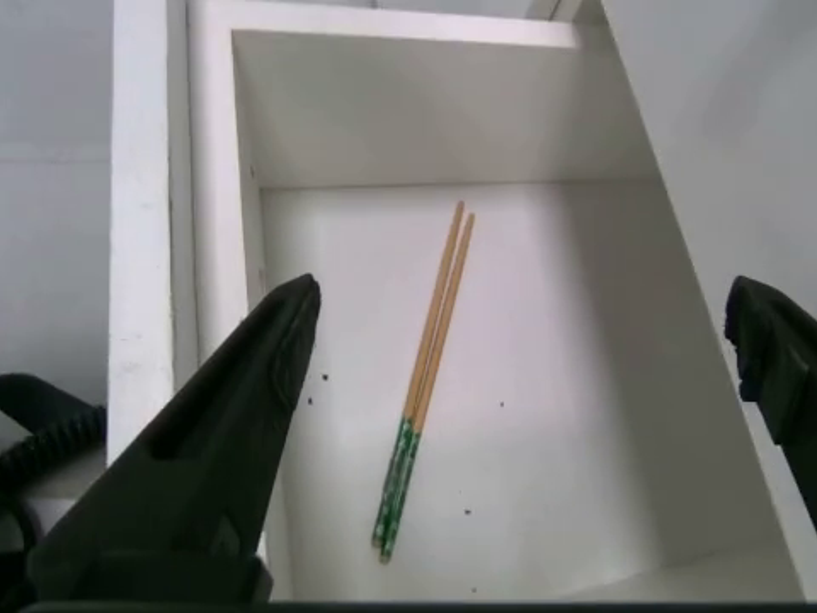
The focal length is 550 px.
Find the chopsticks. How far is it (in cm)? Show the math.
Pixel: (428, 366)
Edge pixels: (379, 553), (466, 207)
Size in pixels = sqrt((466 - 379)^2 + (553 - 207)^2) = 357 px
Physical size ≈ 23.3 cm
Distance = focal length * physical size / size in pixels = 550 * 23.3 / 357 = 35.9 cm
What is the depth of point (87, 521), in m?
0.064
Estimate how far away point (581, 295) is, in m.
0.398
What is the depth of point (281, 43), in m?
0.261
